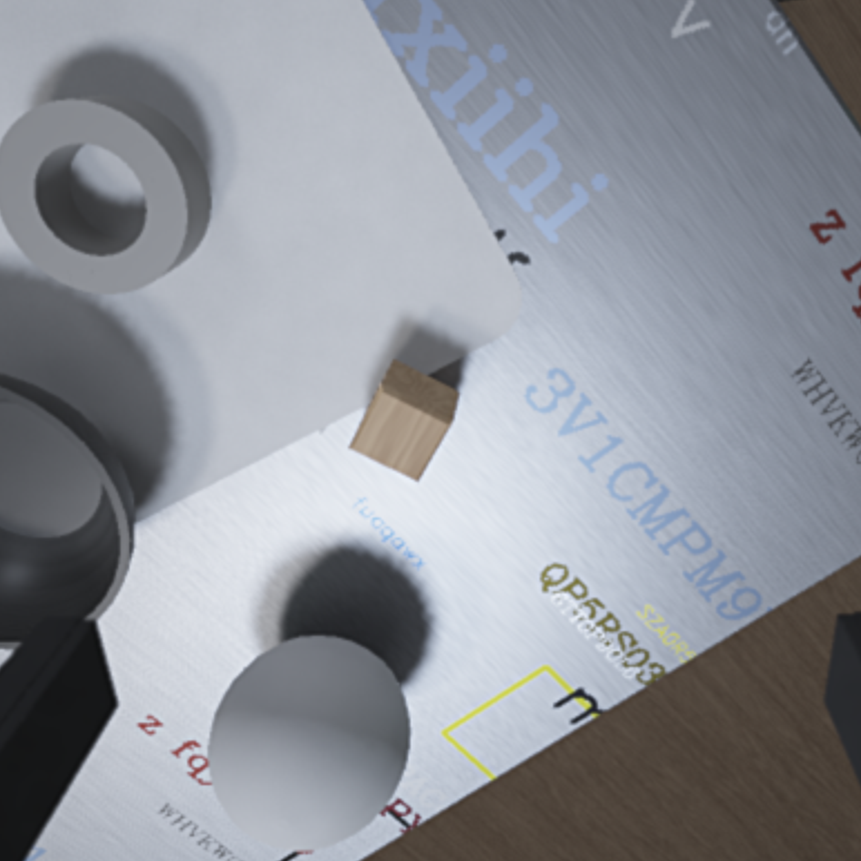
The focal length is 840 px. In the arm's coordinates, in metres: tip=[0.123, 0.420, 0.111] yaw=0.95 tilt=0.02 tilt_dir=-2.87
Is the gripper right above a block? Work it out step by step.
Block: pixel (407, 420)
Where the gripper would land: (510, 304)
Error right in the picture ≈ -0.031 m
Error up in the picture ≈ -0.028 m
Picture right, in the arm's axes = (cos(yaw), sin(yaw)) = (cos(0.95), sin(0.95)) = (0.582, 0.813)
Picture up, in the arm's axes = (-sin(yaw), cos(yaw)) = (-0.813, 0.582)
Move = error right · picture right + error up · picture up = -0.031 · (0.582, 0.813) + (-0.028) · (-0.813, 0.582) = (0.005, -0.041) m
New position = tip + move = (0.123, 0.420) + (0.005, -0.041) = (0.128, 0.379) m
Distance to move = √(0.005² + (-0.041)²) = 0.041 m
Lined up (within 0.02 m)? 0.041 ≥ 0.02, so no
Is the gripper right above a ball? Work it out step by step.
Ball: pixel (308, 743)
Where the gripper would land: (510, 304)
Error right in the picture ≈ -0.064 m
Error up in the picture ≈ -0.124 m
Picture right, in the arm's axes = (cos(yaw), sin(yaw)) = (cos(0.95), sin(0.95)) = (0.582, 0.813)
Picture up, in the arm's axes = (-sin(yaw), cos(yaw)) = (-0.813, 0.582)
Move = error right · picture right + error up · picture up = -0.064 · (0.582, 0.813) + (-0.124) · (-0.813, 0.582) = (0.064, -0.124) m
New position = tip + move = (0.123, 0.420) + (0.064, -0.124) = (0.187, 0.296) m
Distance to move = √(0.064² + (-0.124)²) = 0.140 m
Lined up (within 0.02 m)? 0.140 ≥ 0.02, so no
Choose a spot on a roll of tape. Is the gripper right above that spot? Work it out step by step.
Roll of tape: pixel (56, 215)
Where the gripper would land: (510, 304)
Error right in the picture ≈ -0.133 m
Error up in the picture ≈ 0.033 m
Picture right, in the arm's axes = (cos(yaw), sin(yaw)) = (cos(0.95), sin(0.95)) = (0.582, 0.813)
Picture up, in the arm's axes = (-sin(yaw), cos(yaw)) = (-0.813, 0.582)
Move = error right · picture right + error up · picture up = -0.133 · (0.582, 0.813) + 0.033 · (-0.813, 0.582) = (-0.104, -0.089) m
New position = tip + move = (0.123, 0.420) + (-0.104, -0.089) = (0.019, 0.331) m
Distance to move = √((-0.104)² + (-0.089)²) = 0.137 m
Lined up (within 0.02 m)? 0.137 ≥ 0.02, so no
